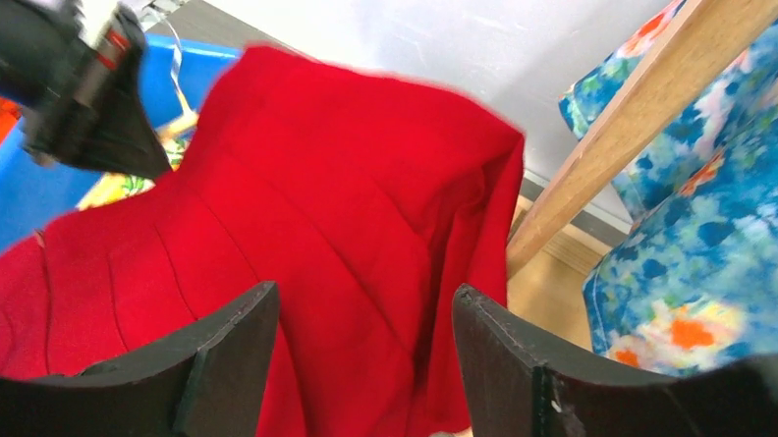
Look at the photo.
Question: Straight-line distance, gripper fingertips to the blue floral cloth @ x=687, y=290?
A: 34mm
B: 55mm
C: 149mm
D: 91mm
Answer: C: 149mm

